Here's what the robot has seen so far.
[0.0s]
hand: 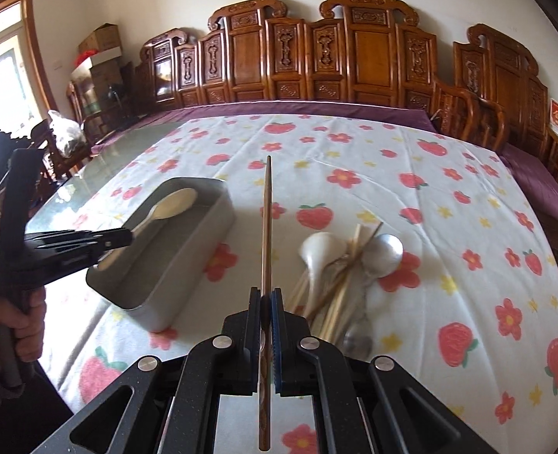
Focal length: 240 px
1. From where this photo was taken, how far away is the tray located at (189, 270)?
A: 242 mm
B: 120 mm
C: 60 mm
A
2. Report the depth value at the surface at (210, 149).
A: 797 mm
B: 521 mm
B
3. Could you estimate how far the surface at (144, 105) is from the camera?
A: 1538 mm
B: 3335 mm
A
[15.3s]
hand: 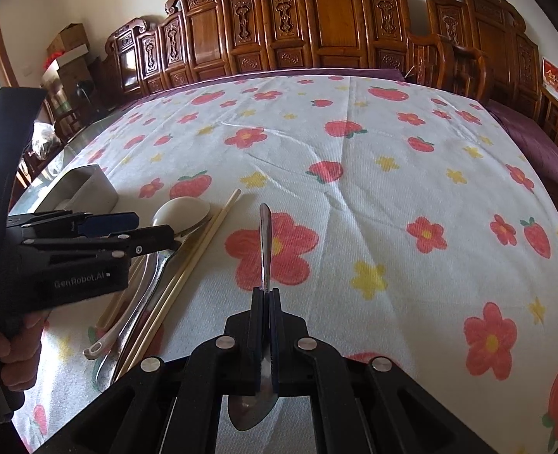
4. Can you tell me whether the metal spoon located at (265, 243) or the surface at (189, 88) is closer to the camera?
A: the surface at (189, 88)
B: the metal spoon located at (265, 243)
B
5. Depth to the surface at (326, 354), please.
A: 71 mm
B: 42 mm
A
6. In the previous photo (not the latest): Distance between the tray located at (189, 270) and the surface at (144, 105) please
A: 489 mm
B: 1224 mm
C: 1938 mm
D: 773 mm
C
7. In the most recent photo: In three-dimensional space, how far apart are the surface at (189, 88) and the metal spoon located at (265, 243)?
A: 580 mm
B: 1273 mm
B
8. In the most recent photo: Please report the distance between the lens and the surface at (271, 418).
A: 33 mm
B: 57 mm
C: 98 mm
C
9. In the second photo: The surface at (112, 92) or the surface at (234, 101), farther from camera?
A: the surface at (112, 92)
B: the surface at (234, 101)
A
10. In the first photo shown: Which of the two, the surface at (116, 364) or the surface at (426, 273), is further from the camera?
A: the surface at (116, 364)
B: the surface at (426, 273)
B
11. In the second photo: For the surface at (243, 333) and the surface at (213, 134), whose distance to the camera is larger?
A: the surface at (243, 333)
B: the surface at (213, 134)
B
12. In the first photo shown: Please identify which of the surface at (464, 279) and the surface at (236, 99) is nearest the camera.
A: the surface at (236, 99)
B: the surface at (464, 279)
B
